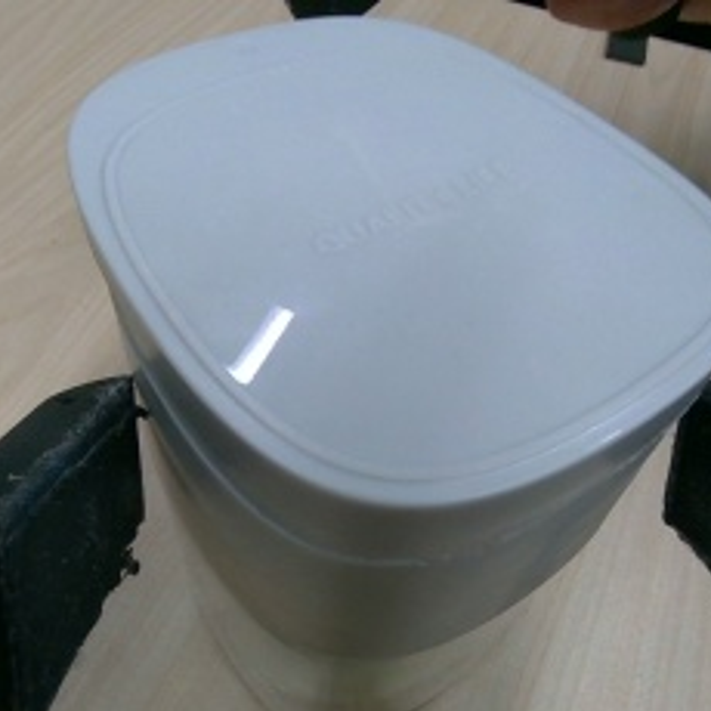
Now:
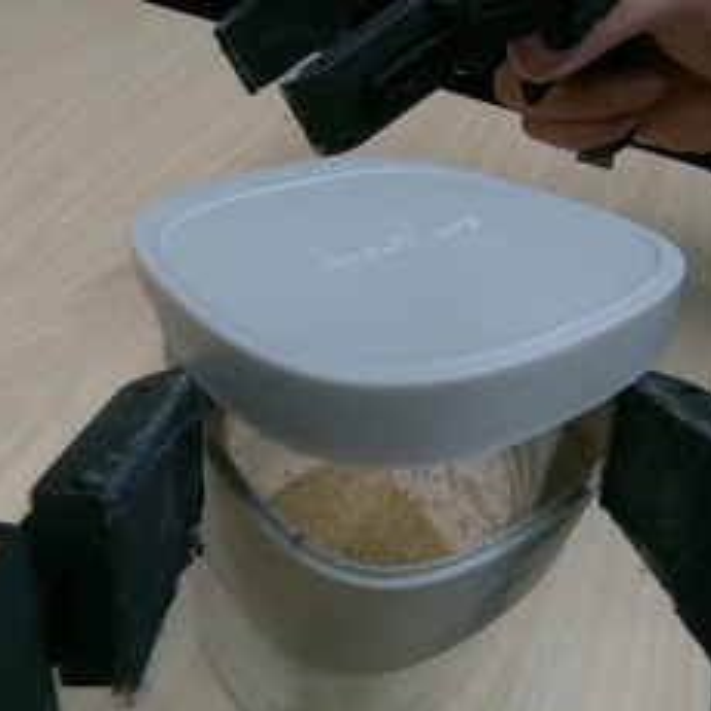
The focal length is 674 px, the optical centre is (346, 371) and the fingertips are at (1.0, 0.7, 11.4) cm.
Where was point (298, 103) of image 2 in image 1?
out of view
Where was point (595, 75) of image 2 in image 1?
out of view
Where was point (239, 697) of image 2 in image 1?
[241, 670]
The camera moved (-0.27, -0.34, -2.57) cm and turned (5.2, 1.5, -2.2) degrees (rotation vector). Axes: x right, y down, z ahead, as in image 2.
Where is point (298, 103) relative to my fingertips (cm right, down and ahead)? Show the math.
In image 1: out of view, so can't triangulate
Depth: about 16.4 cm
Right of the camera = (x - centre x) * depth / focal length = (298 - 346) * 16.4 / 674 = -1.2 cm
Down from the camera = (y - centre y) * depth / focal length = (103 - 371) * 16.4 / 674 = -6.5 cm
Offset = (right, down, depth) - fingertips = (-1.2, -6.5, 16.4) - (1.0, 0.7, 11.4) = (-2.2, -7.2, 5.0) cm
Between the fingers? no
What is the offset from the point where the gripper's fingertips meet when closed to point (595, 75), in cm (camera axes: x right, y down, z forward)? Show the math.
In image 1: out of view, so can't triangulate
Depth: about 22.4 cm
Right of the camera = (x - centre x) * depth / focal length = (595 - 346) * 22.4 / 674 = 8.3 cm
Down from the camera = (y - centre y) * depth / focal length = (75 - 371) * 22.4 / 674 = -9.8 cm
Offset = (right, down, depth) - fingertips = (8.3, -9.8, 22.4) - (1.0, 0.7, 11.4) = (7.3, -10.5, 11.0) cm
Between the fingers? no
